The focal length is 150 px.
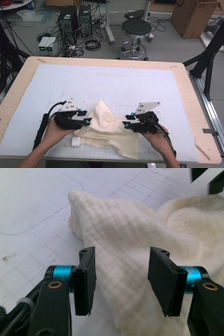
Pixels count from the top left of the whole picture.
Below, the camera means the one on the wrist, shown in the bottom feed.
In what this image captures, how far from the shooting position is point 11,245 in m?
0.170

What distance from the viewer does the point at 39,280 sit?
0.494ft

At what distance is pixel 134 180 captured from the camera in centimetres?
29.9

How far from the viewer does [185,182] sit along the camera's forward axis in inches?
12.12

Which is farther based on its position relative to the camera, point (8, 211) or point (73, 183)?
point (73, 183)

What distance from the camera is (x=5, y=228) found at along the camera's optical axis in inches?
7.19

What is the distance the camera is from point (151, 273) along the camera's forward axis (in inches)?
3.86

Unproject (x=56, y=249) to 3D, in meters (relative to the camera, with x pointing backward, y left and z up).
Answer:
(-0.175, 0.065, 0.004)

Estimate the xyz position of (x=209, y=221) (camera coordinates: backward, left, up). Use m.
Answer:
(-0.174, -0.110, 0.035)

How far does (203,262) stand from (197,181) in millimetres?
245

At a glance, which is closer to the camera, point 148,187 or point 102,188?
point 102,188

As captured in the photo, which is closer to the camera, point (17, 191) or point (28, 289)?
point (28, 289)

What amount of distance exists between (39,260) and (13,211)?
91mm

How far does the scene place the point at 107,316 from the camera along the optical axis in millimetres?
142

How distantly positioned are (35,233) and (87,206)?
3.18 inches

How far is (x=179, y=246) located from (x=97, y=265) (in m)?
0.079

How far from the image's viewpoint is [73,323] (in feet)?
0.441

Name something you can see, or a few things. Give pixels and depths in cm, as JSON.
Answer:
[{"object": "cloth", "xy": [141, 234], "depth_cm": 13.6}]
